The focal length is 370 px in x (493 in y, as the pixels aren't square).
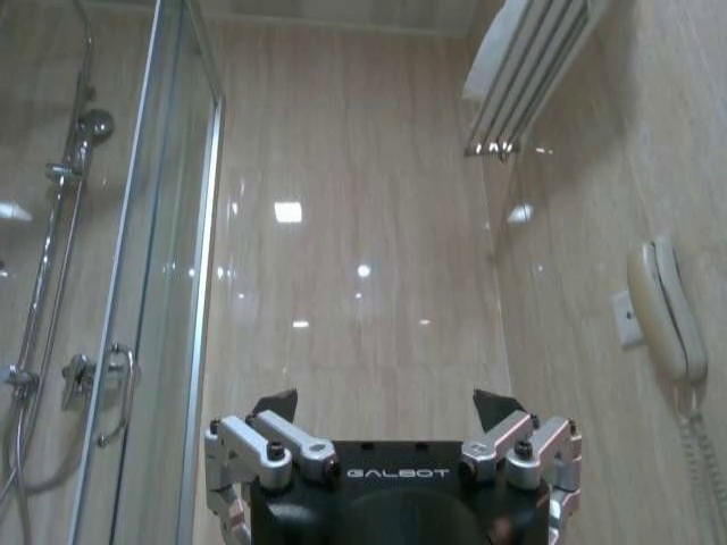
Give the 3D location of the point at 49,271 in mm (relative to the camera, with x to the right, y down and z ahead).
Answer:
(-1034, -10, 1192)

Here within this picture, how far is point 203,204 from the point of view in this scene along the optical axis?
4.014 ft

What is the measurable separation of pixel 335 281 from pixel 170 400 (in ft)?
1.82

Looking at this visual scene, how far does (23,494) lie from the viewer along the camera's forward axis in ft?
3.33

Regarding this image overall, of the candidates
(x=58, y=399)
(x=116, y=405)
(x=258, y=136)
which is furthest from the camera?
(x=258, y=136)

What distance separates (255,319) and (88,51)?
102.7 centimetres

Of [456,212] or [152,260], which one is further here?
[456,212]

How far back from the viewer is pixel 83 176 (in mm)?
1302

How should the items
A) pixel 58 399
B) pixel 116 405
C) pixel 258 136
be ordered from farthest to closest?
pixel 258 136 → pixel 58 399 → pixel 116 405

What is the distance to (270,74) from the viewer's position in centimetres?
146.9

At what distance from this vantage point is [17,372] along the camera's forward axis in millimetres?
1061

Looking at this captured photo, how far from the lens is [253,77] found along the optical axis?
1455 millimetres

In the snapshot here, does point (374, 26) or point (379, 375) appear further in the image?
point (374, 26)

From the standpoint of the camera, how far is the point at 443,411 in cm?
116.2

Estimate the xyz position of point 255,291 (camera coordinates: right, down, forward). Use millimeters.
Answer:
(-373, 36, 1225)

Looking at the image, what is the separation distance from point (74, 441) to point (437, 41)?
1.71 meters

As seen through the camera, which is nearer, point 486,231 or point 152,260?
point 152,260

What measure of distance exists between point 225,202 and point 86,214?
0.47 m

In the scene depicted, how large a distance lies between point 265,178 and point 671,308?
1.19 metres

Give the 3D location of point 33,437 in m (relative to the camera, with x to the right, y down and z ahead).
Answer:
(-0.968, 0.351, 1.062)

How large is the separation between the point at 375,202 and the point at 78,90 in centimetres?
114.2

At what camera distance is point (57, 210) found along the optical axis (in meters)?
1.25

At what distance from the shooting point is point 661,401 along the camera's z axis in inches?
25.99
